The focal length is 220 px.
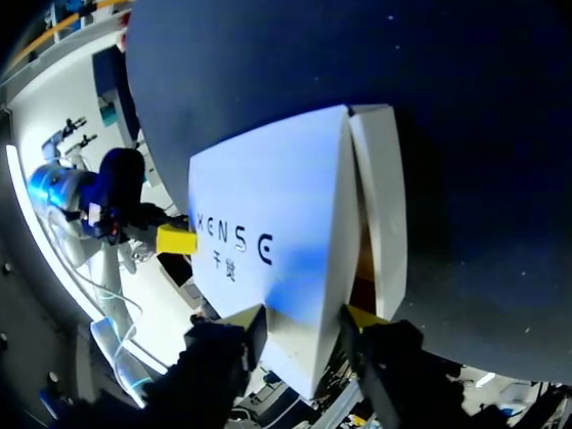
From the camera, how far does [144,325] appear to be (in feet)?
8.52

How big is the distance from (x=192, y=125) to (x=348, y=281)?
0.27 metres

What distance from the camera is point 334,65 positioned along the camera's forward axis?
9.6 cm

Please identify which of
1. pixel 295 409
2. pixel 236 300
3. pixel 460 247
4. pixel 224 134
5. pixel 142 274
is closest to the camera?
pixel 460 247

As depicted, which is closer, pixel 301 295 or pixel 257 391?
pixel 301 295

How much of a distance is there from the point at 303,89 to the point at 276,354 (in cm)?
17.1

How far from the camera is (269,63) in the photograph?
12.4cm

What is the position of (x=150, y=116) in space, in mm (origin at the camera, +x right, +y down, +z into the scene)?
(-329, -240, 404)

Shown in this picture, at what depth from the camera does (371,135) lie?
2.89 inches

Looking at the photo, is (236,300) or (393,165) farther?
(236,300)

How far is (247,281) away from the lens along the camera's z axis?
0.13 meters

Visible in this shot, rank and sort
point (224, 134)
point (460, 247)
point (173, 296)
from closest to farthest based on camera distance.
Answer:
point (460, 247) → point (224, 134) → point (173, 296)

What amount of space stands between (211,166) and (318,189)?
0.376 feet

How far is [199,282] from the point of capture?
8.56 inches

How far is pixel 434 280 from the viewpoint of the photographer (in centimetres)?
11.8

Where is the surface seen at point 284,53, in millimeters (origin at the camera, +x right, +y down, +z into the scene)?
(-3, -105, 112)

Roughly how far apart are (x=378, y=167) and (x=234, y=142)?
0.302 ft

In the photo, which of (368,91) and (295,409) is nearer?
(368,91)

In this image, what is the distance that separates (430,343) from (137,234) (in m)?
0.31

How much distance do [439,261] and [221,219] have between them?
152mm

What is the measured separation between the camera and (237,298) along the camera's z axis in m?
0.14

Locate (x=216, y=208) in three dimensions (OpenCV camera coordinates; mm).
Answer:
(-53, -5, 157)

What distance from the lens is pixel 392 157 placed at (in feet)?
0.28
